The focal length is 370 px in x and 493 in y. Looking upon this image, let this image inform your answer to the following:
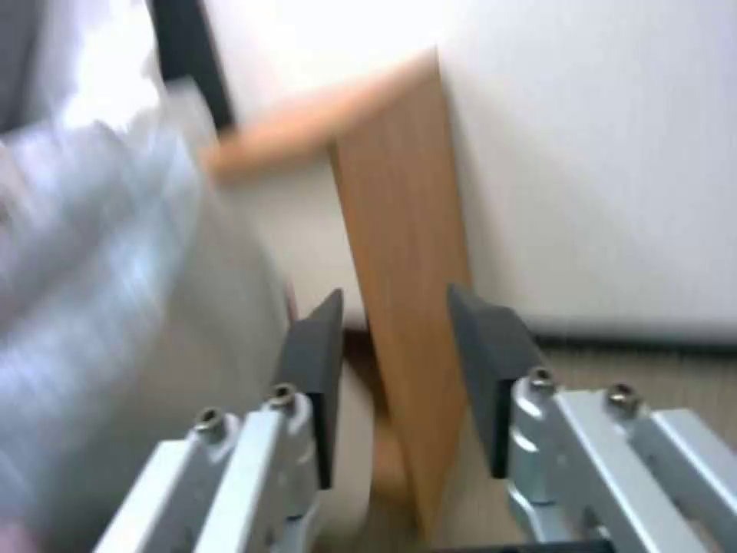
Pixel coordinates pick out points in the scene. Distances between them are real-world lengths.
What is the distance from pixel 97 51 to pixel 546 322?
88.5 cm

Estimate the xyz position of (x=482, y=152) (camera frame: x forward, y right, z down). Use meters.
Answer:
(0.629, 0.189, -0.157)

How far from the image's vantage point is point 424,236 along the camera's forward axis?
0.534 metres

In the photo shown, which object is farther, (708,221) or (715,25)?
(708,221)

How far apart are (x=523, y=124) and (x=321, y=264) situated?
37.6 cm

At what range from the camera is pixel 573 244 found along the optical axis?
2.049 ft

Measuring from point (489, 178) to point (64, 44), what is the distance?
743mm

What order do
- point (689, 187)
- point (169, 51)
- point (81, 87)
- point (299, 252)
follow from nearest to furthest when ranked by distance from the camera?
1. point (299, 252)
2. point (689, 187)
3. point (81, 87)
4. point (169, 51)

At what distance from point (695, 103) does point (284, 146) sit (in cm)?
52.8

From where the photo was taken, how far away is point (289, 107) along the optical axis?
2.496 ft

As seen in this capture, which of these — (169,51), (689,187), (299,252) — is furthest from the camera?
(169,51)

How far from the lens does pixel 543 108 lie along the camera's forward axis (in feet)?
1.851

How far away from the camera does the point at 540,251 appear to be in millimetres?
654

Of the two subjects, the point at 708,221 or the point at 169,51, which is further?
the point at 169,51

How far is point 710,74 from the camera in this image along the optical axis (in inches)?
18.44

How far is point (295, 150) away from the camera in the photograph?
1.169 feet

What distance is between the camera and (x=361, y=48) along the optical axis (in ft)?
2.133

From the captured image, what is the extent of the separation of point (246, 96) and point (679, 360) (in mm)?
884

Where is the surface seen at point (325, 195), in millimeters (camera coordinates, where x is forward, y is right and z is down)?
(384, -46, -63)

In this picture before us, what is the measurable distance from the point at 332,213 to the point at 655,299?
1.801ft

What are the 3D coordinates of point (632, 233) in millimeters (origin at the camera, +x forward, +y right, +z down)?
(578, 408, -50)

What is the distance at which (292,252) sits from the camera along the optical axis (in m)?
0.441

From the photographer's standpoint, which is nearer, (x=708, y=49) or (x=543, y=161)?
(x=708, y=49)
